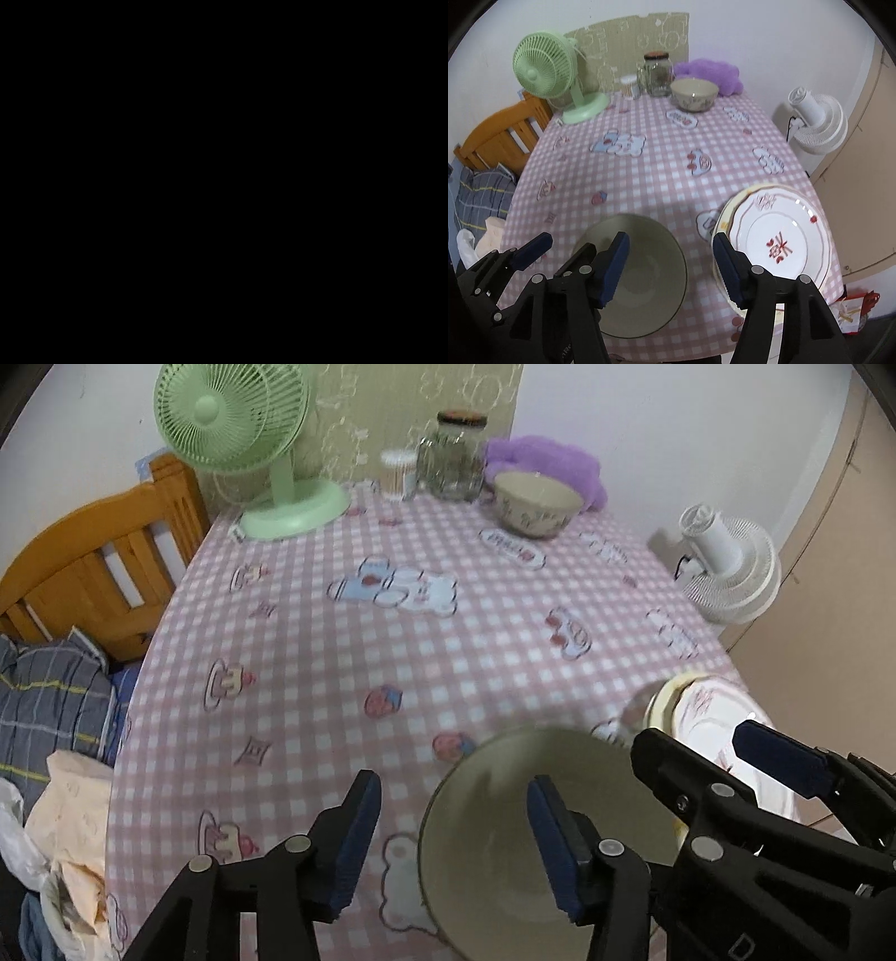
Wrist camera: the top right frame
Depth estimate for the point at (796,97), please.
432 millimetres

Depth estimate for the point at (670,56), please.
441 millimetres

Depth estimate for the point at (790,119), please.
507 millimetres

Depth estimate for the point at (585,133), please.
396 millimetres

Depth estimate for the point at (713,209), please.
271 millimetres

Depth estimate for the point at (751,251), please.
205 millimetres

